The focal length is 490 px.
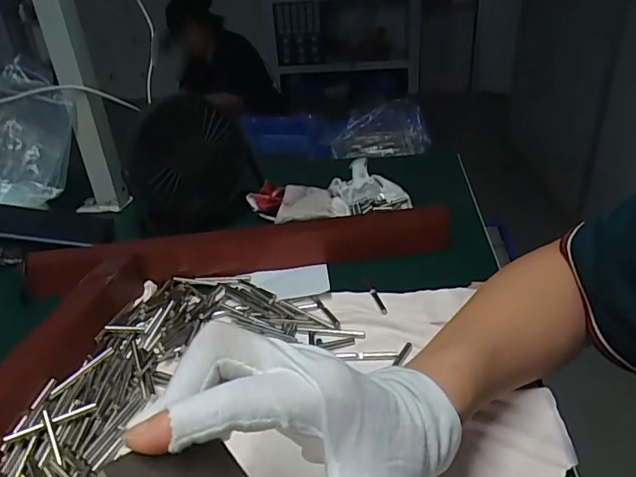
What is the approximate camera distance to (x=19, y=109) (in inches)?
22.05

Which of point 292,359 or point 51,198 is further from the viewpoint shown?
point 51,198

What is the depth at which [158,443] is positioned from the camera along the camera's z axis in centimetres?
16.7

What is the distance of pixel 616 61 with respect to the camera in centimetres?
131.7

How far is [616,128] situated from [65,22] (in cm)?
145.2

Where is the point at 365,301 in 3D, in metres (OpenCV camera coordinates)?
(0.039, 0.052, 0.408)

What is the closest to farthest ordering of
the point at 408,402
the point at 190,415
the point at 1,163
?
1. the point at 190,415
2. the point at 408,402
3. the point at 1,163

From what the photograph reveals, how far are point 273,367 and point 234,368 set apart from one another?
1.6cm

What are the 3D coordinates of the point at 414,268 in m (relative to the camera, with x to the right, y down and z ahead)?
(0.093, 0.029, 0.473)

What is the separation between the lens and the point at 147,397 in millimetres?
336

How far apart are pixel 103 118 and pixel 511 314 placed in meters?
0.485

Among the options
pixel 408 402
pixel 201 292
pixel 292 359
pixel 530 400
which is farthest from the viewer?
pixel 201 292

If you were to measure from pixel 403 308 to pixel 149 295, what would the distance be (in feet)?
0.733

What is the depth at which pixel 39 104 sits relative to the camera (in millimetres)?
546

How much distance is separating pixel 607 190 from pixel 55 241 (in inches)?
60.53

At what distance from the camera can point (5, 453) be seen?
0.303m

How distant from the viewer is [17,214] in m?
0.533

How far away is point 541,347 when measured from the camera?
29.4cm

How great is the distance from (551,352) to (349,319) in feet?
0.484

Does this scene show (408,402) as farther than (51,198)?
No

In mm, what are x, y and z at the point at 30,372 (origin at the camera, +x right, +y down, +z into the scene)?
(-197, 92, 337)

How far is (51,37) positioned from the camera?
0.506 metres

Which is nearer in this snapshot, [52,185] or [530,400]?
[530,400]
